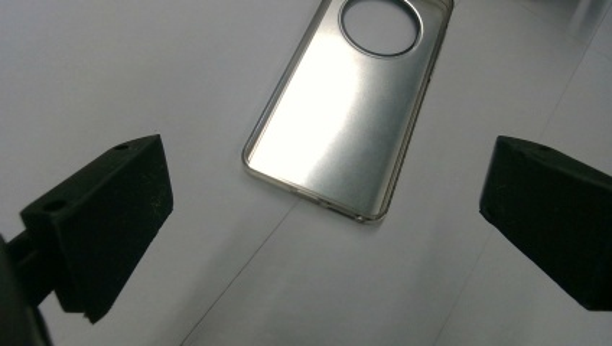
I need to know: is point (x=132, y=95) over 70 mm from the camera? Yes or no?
Yes
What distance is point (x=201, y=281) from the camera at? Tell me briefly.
Approximately 144 mm.
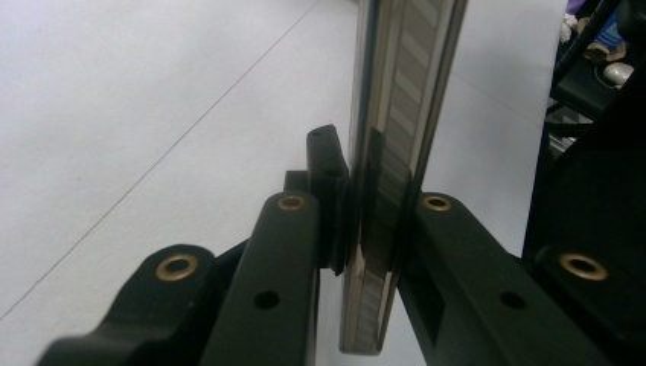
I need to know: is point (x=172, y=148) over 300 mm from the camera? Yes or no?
No
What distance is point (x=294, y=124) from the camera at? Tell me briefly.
Approximately 197 mm.
